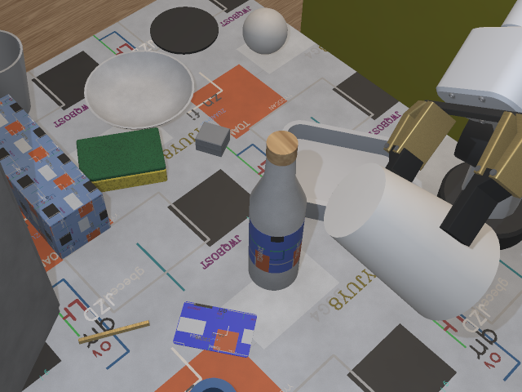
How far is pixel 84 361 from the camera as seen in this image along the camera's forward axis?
79.9 centimetres

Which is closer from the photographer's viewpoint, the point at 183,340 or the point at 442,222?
the point at 442,222

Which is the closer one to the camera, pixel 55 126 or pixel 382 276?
pixel 382 276

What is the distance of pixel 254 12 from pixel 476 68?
58.1 centimetres

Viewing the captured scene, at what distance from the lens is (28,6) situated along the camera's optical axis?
7.710ft

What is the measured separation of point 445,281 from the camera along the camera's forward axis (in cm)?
50.9

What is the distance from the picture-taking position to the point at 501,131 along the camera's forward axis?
1.594ft

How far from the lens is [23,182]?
0.85 m

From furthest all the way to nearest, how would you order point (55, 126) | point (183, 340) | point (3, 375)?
point (55, 126) → point (183, 340) → point (3, 375)

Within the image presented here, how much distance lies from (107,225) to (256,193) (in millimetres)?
240

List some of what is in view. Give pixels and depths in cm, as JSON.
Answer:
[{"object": "block", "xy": [212, 139], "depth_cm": 96.1}, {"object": "ball", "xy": [264, 31], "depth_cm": 104.2}]

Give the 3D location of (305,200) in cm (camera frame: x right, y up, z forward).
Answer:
(4.6, -0.5, 75.8)

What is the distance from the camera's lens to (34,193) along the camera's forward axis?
2.768ft

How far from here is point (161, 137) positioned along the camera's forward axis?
992 mm

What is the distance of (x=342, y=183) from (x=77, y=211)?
406 millimetres

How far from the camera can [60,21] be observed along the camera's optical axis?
231.2 centimetres

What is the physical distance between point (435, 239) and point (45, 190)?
0.51 m

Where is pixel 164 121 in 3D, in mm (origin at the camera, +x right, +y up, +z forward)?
(-129, 99, 972)
